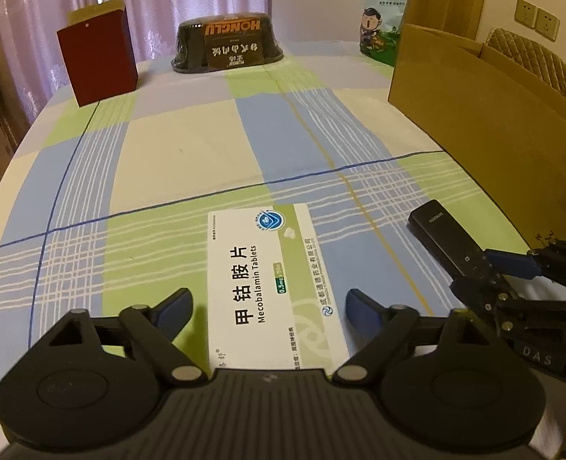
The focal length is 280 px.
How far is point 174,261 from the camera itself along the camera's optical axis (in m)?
0.192

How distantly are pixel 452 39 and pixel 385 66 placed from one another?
198 millimetres

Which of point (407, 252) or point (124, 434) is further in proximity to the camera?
point (407, 252)

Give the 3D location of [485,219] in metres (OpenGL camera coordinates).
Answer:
(0.205, 0.009, -0.233)

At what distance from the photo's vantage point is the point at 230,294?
17.9 cm

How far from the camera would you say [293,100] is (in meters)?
0.352

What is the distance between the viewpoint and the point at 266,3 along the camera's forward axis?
1.053 metres

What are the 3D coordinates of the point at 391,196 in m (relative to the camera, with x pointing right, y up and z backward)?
(0.100, 0.031, -0.245)

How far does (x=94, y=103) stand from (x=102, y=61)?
0.241ft

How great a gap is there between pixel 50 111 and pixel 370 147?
0.533 meters

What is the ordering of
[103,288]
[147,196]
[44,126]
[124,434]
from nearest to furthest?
1. [124,434]
2. [103,288]
3. [147,196]
4. [44,126]

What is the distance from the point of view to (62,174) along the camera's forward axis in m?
0.246

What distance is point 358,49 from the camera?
54.9 cm

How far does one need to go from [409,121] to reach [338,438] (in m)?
0.390

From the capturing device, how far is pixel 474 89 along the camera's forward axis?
0.223 m

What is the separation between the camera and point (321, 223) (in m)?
0.221

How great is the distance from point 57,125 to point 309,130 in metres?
0.382

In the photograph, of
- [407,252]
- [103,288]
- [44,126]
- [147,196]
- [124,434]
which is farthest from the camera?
[44,126]

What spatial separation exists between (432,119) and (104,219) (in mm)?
383

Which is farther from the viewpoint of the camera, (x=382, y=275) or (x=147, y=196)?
(x=147, y=196)

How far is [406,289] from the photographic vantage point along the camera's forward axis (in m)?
0.185

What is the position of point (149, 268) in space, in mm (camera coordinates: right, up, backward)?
(-96, -28, -187)

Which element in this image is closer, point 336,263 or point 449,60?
point 336,263
